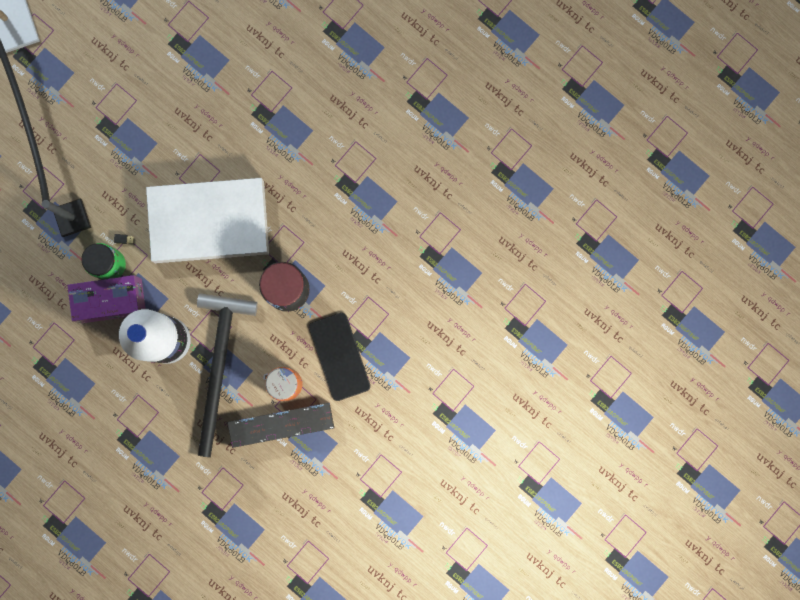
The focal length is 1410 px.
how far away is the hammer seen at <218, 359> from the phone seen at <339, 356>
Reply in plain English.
roughly 22 cm
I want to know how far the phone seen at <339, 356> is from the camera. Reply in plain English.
The depth is 264 cm.
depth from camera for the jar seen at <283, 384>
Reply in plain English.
253 cm or so.
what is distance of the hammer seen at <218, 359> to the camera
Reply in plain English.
262 cm or so.
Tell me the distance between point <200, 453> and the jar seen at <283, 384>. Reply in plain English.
~22 cm
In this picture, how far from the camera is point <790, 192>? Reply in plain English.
Maybe 267 cm.
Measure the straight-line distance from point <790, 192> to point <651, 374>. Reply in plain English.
43 cm
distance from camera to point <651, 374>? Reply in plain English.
Point <651, 374> sits about 264 cm away.
